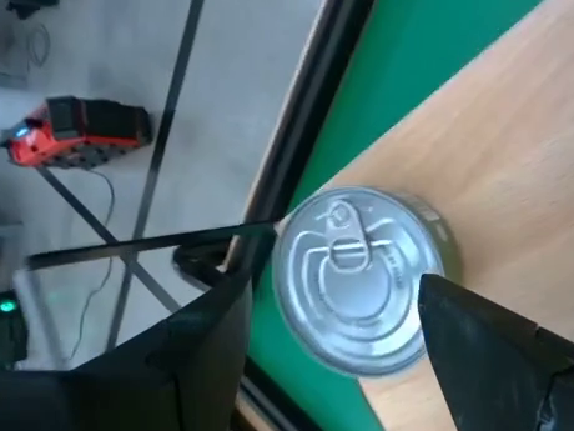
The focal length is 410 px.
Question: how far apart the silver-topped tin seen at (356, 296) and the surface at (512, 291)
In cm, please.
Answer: 6.8cm

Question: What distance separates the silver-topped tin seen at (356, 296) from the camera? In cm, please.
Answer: 18.8cm

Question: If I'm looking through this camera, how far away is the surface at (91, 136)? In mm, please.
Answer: 1603mm

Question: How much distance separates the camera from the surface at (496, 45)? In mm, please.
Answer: 168mm

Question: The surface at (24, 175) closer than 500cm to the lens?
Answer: yes

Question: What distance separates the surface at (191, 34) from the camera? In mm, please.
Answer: 1665mm

